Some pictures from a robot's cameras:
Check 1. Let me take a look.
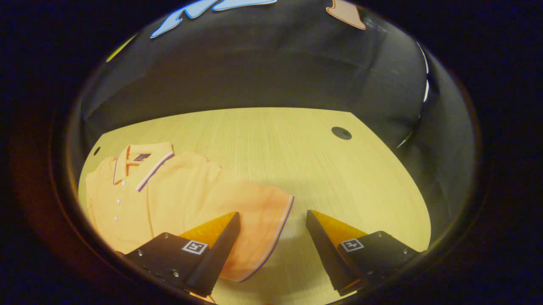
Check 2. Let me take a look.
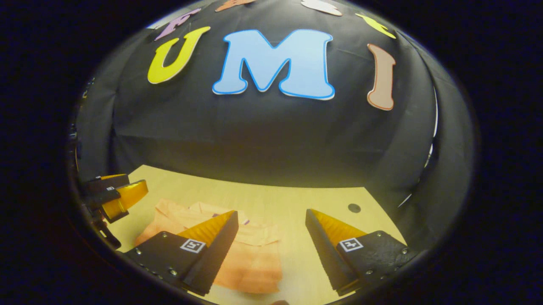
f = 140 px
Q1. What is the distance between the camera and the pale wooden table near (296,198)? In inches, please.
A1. 17 inches

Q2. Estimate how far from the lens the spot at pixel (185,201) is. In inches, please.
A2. 14 inches

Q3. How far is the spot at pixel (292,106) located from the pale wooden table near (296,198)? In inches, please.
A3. 13 inches

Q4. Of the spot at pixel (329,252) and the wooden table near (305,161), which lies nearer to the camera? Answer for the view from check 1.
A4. the spot at pixel (329,252)

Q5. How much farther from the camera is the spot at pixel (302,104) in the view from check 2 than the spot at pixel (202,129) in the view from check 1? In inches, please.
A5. 4 inches

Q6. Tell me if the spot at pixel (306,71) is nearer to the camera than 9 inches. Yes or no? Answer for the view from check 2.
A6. no

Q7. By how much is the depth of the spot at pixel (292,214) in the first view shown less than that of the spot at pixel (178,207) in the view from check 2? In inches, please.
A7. 6 inches

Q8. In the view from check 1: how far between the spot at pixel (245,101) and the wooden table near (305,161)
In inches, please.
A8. 10 inches

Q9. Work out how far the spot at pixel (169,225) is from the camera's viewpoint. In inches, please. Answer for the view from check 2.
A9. 9 inches

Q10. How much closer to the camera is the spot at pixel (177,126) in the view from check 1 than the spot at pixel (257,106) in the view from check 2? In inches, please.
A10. 4 inches

